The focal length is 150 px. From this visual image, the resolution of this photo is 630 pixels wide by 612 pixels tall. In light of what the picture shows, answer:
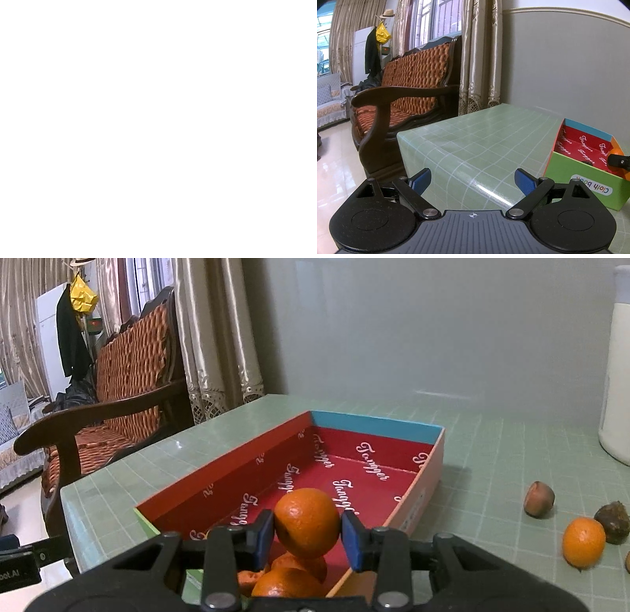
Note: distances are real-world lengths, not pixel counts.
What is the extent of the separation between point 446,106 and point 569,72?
0.650m

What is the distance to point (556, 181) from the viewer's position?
187mm

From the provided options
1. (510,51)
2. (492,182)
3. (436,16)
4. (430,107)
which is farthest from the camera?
(436,16)

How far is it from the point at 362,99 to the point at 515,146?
534 millimetres

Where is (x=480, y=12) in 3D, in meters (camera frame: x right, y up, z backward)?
(0.033, 0.600, -0.527)

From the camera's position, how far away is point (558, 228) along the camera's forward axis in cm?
4.4

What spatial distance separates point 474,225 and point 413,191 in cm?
4.4

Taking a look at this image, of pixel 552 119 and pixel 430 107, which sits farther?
pixel 430 107

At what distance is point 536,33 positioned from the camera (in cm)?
52.9

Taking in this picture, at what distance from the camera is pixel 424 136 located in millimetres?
323

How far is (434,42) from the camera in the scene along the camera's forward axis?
894 mm

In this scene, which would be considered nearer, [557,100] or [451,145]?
[451,145]

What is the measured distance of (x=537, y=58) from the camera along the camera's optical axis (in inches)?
22.60

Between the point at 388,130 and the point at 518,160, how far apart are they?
55.6cm

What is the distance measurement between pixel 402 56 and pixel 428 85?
0.792 m

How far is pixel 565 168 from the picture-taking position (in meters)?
0.171

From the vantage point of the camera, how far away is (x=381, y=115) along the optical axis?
525 mm

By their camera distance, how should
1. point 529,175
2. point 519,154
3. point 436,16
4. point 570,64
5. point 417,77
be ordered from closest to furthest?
point 529,175, point 519,154, point 570,64, point 417,77, point 436,16

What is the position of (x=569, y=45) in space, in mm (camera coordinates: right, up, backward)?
(424, 393, -448)

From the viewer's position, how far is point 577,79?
48.0 cm

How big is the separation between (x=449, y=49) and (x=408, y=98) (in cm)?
51.0

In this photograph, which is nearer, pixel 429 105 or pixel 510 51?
pixel 510 51

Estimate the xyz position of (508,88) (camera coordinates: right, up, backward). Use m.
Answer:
(0.185, 0.244, -0.730)
